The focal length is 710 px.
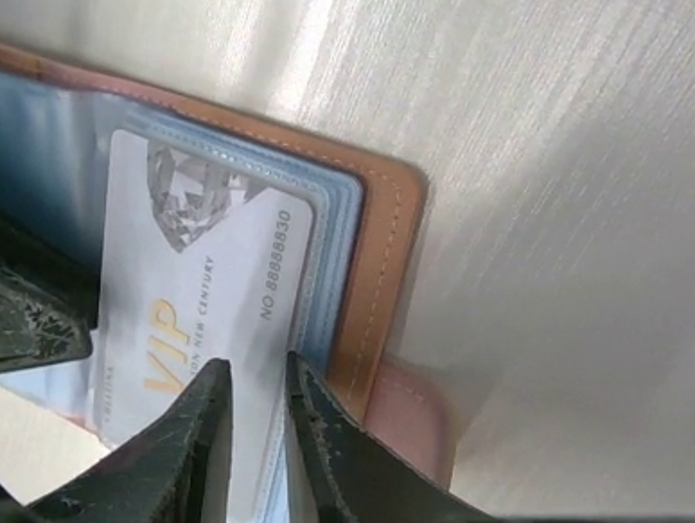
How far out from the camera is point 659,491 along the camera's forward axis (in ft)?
0.412

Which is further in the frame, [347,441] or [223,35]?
[223,35]

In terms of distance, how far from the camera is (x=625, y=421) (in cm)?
12.5

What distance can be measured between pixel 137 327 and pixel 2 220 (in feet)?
0.147

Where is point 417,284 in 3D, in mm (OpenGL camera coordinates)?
(13, -5, -138)

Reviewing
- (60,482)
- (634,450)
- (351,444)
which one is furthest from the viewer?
(60,482)

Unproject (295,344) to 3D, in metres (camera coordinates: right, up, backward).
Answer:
(-0.011, -0.018, -0.148)

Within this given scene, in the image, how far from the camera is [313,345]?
0.483 feet

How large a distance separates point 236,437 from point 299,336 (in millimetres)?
34

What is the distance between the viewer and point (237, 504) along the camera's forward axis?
0.555ft

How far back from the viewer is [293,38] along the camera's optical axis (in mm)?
136

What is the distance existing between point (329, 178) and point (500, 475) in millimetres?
67

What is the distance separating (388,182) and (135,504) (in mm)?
79

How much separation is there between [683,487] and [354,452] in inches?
2.54

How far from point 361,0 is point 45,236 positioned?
0.344 feet

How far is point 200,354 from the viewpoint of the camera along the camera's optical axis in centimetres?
16.1

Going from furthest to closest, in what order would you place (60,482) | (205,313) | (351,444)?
(60,482) → (205,313) → (351,444)

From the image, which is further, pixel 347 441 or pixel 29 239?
pixel 29 239

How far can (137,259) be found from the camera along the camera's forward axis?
163mm

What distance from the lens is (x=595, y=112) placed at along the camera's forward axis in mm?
115

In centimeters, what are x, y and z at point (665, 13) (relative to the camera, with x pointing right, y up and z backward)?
(4.5, 3.6, -10.7)

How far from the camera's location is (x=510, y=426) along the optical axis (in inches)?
5.36

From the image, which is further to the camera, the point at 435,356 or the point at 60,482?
the point at 60,482
